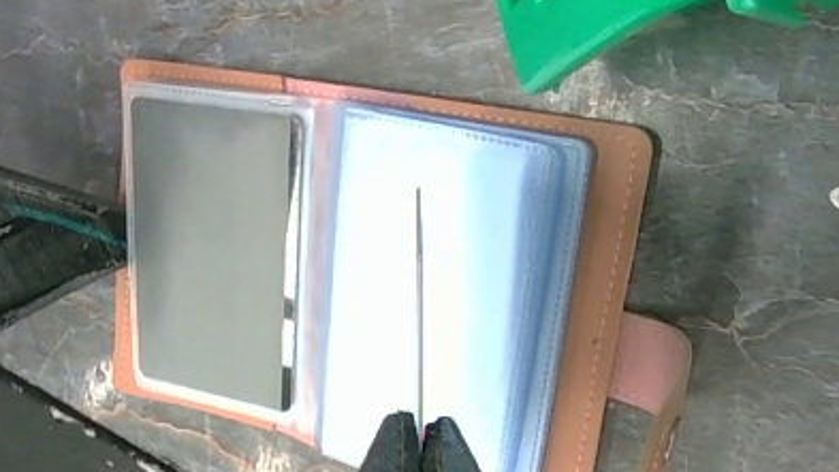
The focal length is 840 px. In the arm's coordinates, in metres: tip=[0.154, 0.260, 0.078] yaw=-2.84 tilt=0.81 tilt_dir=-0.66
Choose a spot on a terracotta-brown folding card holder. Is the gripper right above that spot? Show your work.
Terracotta-brown folding card holder: at (618, 355)
Going straight down, the gripper lands at: (556, 354)
Error right in the image ≈ 0.015 m
Error up in the image ≈ 0.001 m
Image right, in the arm's axes = (cos(yaw), sin(yaw)) = (cos(-2.84), sin(-2.84)) = (-0.955, -0.297)
Image up, in the arm's axes = (-sin(yaw), cos(yaw)) = (0.297, -0.955)
Move = error right * image right + error up * image up = 0.015 * (-0.955, -0.297) + 0.001 * (0.297, -0.955) = (-0.014, -0.005) m
New position = tip + move = (0.154, 0.260) + (-0.014, -0.005) = (0.140, 0.255) m
Distance to move = sqrt((-0.014)^2 + (-0.005)^2) = 0.015 m
Lined up (within 0.02 m)? 0.015 < 0.02, so yes
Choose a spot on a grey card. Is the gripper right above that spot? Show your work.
Grey card: at (210, 169)
Going straight down, the gripper lands at: (556, 354)
Error right in the image ≈ -0.105 m
Error up in the image ≈ 0.042 m
Image right, in the arm's axes = (cos(yaw), sin(yaw)) = (cos(-2.84), sin(-2.84)) = (-0.955, -0.297)
Image up, in the arm's axes = (-sin(yaw), cos(yaw)) = (0.297, -0.955)
Move = error right * image right + error up * image up = -0.105 * (-0.955, -0.297) + 0.042 * (0.297, -0.955) = (0.113, -0.009) m
New position = tip + move = (0.154, 0.260) + (0.113, -0.009) = (0.267, 0.251) m
Distance to move = sqrt(0.113^2 + (-0.009)^2) = 0.113 m
Lined up (within 0.02 m)? 0.113 >= 0.02, so no
